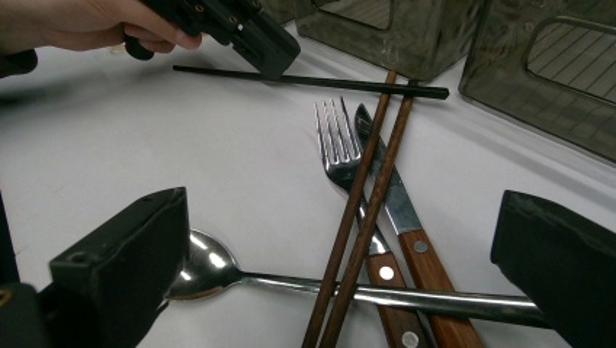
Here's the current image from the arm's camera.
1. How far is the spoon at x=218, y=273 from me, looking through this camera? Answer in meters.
Somewhere near 0.146 meters.
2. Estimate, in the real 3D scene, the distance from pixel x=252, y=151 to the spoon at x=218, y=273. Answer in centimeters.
approx 8.6 centimeters
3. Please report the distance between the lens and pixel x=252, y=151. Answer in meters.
Maybe 0.207 meters.
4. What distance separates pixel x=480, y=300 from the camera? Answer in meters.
Its depth is about 0.115 meters.
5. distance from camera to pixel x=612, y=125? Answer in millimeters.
156 millimeters or so.
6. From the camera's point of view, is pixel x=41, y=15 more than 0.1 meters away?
yes
